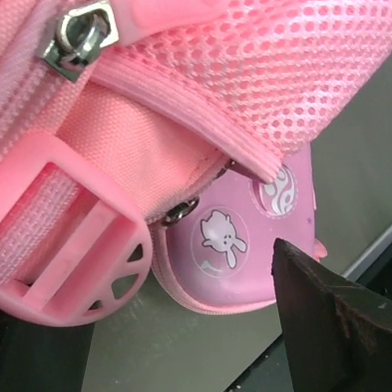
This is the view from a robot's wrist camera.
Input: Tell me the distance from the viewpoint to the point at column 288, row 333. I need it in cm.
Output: 12.3 cm
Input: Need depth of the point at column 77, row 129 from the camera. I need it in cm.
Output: 7.6 cm
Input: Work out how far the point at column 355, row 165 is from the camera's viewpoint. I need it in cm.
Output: 29.6 cm
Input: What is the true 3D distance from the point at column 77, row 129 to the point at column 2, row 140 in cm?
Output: 1.4 cm
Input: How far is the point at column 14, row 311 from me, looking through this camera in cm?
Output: 7.3 cm
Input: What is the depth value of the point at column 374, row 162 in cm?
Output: 30.8 cm
